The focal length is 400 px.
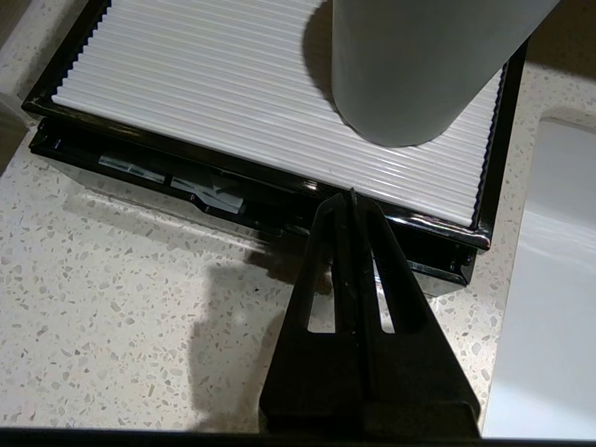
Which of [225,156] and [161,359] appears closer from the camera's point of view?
[225,156]

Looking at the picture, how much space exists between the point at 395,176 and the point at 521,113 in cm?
15.1

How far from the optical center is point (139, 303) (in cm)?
22.9

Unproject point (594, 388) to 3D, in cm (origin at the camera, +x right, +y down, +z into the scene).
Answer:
(26.1, 14.5, 33.9)

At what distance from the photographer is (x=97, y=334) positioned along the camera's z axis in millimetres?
225

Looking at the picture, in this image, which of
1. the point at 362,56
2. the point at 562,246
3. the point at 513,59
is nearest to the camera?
the point at 362,56

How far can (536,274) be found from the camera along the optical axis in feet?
1.186

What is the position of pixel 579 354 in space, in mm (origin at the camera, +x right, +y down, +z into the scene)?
(252, 118, 346)

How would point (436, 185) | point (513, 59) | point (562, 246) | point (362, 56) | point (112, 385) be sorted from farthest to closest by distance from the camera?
point (562, 246) > point (112, 385) > point (513, 59) > point (436, 185) > point (362, 56)

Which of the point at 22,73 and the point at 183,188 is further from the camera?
the point at 22,73

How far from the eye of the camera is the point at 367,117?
0.163 metres

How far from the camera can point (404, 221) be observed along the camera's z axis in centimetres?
16.5

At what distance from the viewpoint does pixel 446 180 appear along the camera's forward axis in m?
0.171

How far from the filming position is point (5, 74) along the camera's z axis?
0.228 metres

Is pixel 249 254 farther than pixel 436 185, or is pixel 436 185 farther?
pixel 249 254

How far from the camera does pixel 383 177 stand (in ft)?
0.562

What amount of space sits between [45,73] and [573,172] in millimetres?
352

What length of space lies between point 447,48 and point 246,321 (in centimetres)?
16.8

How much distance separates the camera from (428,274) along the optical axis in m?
0.174

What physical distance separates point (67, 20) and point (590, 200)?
1.327 feet

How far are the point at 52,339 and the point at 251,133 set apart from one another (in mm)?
162

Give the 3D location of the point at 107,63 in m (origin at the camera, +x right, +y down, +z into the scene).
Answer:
(-0.090, -0.076, 0.193)

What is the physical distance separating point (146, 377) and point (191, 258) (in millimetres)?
68
